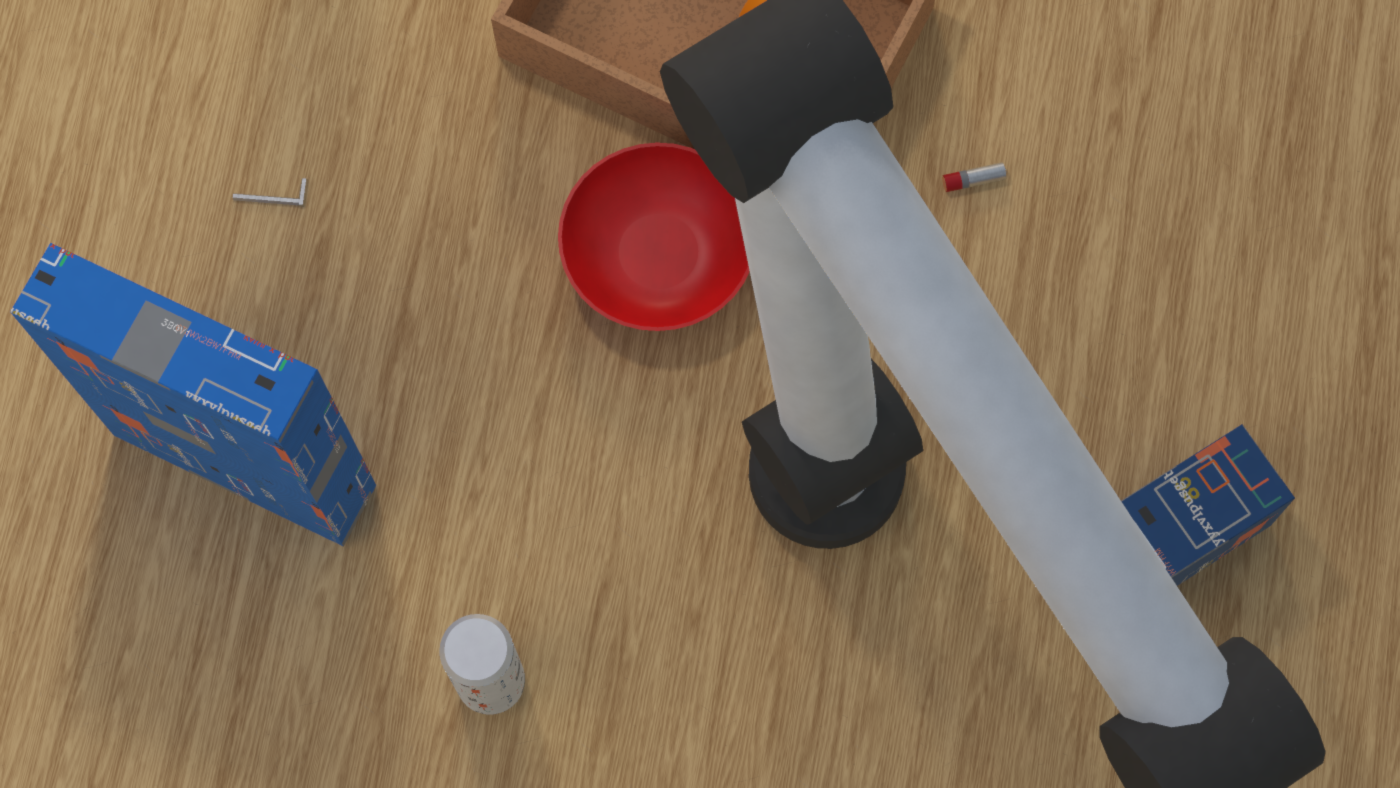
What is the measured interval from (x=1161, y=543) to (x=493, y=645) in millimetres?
499

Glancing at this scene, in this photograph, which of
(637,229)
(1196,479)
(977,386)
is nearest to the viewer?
(977,386)

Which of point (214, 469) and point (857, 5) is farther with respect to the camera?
point (857, 5)

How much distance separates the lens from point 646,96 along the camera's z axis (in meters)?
2.097

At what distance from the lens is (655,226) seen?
2133 mm

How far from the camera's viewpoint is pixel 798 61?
1487mm

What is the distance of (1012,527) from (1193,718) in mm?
159

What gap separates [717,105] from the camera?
4.856ft

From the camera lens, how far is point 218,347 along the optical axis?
177.5cm

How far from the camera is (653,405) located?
209.6cm

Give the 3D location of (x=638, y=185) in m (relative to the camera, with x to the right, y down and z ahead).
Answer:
(-0.049, -0.168, 2.133)

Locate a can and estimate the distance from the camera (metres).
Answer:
[482,663], 1.905 metres

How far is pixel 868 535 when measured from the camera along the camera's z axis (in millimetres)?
2055

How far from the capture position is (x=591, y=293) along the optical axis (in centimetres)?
209.5

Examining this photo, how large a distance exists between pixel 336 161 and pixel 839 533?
51.4cm

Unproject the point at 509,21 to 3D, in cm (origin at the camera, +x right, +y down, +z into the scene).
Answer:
(-15.1, -29.6, 210.6)

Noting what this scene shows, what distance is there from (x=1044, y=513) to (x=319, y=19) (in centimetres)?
90.4

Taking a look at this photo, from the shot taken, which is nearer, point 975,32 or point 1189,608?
point 1189,608

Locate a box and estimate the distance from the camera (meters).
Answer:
(198,393), 1.767 meters
